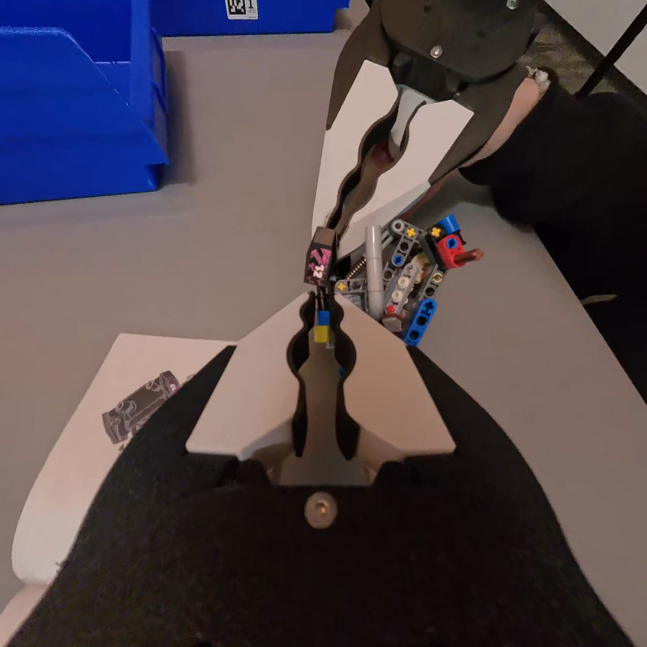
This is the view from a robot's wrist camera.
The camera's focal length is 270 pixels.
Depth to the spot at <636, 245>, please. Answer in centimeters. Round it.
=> The camera is 21 centimeters from the spot at <636, 245>.
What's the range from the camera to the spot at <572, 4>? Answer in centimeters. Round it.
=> The spot at <572, 4> sits about 201 centimeters away.
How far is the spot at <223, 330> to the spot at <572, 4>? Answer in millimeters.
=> ~3551 millimeters
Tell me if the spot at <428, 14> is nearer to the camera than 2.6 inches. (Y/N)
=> N
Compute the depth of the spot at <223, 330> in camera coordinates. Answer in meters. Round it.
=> I'd say 0.19 meters.
